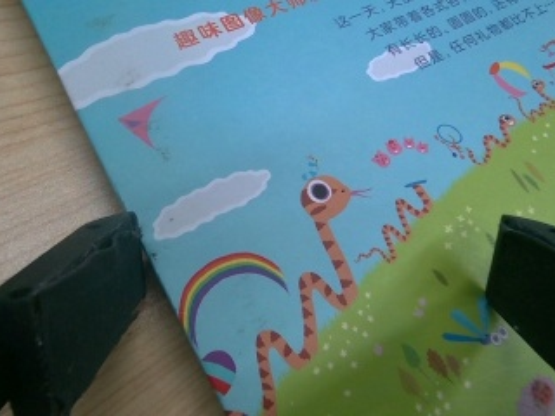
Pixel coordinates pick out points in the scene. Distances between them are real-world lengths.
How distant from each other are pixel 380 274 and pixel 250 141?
0.151 ft

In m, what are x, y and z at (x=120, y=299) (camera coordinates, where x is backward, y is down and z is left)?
(-0.076, 0.018, 0.032)

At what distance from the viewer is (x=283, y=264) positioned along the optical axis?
0.087 metres

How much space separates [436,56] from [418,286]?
71 mm

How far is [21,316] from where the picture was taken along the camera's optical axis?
5.3cm

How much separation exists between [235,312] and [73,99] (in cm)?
6.8

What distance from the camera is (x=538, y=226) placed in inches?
3.04

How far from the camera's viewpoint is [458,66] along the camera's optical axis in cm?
11.2

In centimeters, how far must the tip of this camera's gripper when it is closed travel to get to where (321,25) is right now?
6.2

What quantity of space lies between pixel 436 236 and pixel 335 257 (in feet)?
0.087

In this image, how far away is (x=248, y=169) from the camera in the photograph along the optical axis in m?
0.094

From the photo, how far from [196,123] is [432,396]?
0.085 meters

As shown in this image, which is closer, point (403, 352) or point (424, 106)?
point (403, 352)

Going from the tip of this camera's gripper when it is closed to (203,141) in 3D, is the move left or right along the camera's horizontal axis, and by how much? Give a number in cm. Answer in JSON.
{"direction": "left", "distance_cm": 3.0}

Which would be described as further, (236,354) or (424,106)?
(424,106)

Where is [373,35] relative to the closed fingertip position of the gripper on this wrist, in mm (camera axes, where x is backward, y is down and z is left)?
(-1, -59, -18)

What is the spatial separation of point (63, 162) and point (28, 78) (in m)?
0.032

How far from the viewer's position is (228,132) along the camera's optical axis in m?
0.097

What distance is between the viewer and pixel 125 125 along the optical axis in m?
0.095

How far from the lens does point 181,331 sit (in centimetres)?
9.1

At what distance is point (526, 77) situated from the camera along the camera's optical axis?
0.114 m

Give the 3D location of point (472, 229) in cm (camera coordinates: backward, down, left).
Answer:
(-9.5, 0.5, -4.9)

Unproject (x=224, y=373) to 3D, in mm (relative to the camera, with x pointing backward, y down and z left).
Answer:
(-79, 35, 11)

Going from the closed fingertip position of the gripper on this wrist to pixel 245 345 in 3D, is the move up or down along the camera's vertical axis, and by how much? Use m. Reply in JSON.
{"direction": "down", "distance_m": 0.023}
